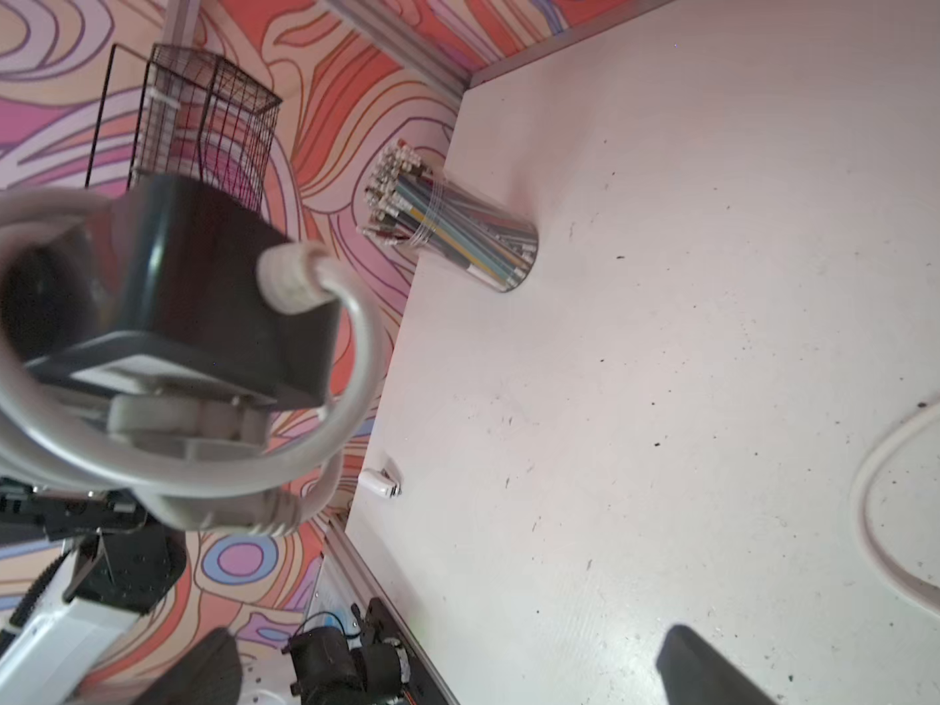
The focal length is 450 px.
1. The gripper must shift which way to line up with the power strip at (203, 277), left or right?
left
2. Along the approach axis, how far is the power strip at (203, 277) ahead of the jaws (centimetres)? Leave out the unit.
2.9
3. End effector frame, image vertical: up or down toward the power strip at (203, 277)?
up
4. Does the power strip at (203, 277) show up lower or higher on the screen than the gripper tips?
higher
